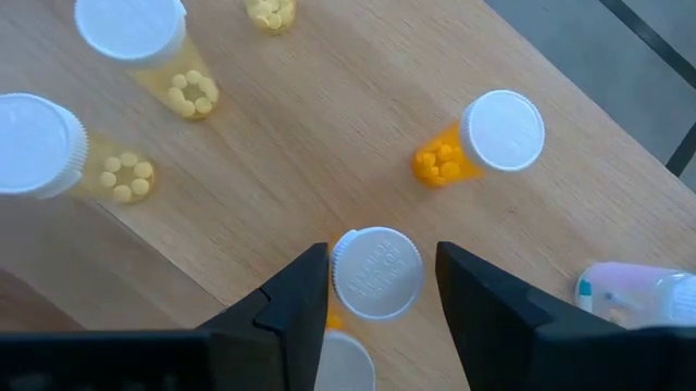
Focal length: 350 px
- My camera shows the yellow bottle @ (x=492, y=141); should I move up or down in this frame to point straight at it? Use a full sentence.
- In the camera picture, the jaws need to travel toward the yellow bottle @ (x=492, y=141) by going up.
- Work out how far left or right the yellow bottle @ (x=492, y=141) is from the claw. Use a full sentence.
- The horizontal offset in the image from the tool tip to the yellow bottle @ (x=492, y=141) is 3.2 centimeters right.
- How far apart sideways are the gripper tips and the white cap @ (x=375, y=256), and in what direction? Use a full sentence.
- Measured sideways from the fingers, the position of the white cap @ (x=375, y=256) is 0.5 centimeters left.
- If the hand keeps moving straight where it points, how far until the fingertips are level with the yellow bottle @ (x=492, y=141)? Use a full sentence.
- Along the tool axis, the yellow bottle @ (x=492, y=141) sits beyond the tool tip by 1.2 centimeters.
- What distance is the white cap @ (x=375, y=256) from the camera at? Use a full sentence.
- As far as I can tell, the white cap @ (x=375, y=256) is 9.7 centimeters from the camera.
